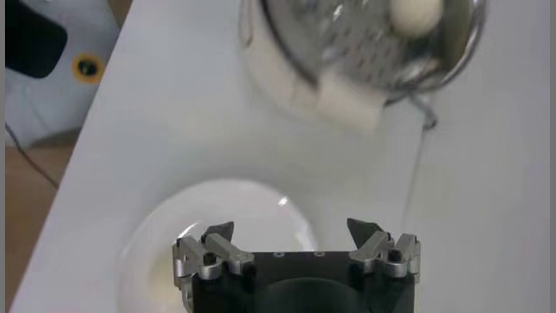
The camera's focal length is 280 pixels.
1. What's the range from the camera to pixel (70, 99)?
81.7 centimetres
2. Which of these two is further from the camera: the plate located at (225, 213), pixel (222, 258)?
The plate located at (225, 213)
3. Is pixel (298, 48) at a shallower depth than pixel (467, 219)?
Yes
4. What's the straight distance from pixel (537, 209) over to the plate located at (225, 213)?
45.3 centimetres
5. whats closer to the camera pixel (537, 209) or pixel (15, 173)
Pixel (537, 209)
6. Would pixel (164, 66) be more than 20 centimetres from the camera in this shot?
Yes
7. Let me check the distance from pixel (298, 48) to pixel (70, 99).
81.1 centimetres
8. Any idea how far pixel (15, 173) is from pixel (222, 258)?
116.4 centimetres
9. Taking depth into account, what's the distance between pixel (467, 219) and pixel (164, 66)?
55.2 centimetres
